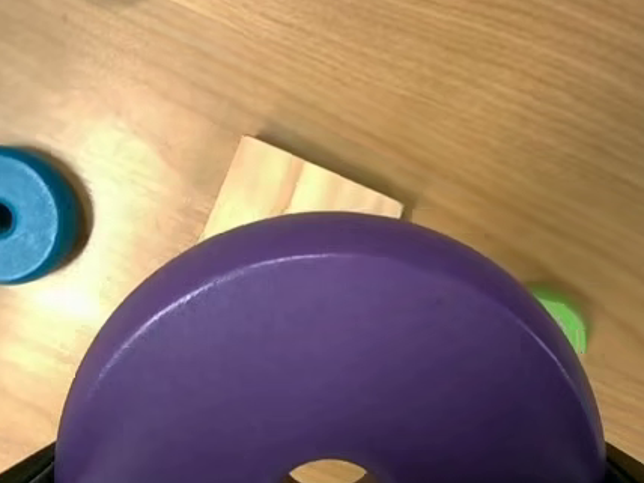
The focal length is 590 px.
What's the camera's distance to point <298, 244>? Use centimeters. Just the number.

6.8

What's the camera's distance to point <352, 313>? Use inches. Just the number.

2.6

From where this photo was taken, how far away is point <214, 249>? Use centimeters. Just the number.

7.3

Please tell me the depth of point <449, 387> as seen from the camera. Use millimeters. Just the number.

69

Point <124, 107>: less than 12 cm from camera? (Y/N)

N.

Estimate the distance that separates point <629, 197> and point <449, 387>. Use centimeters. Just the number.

27.2

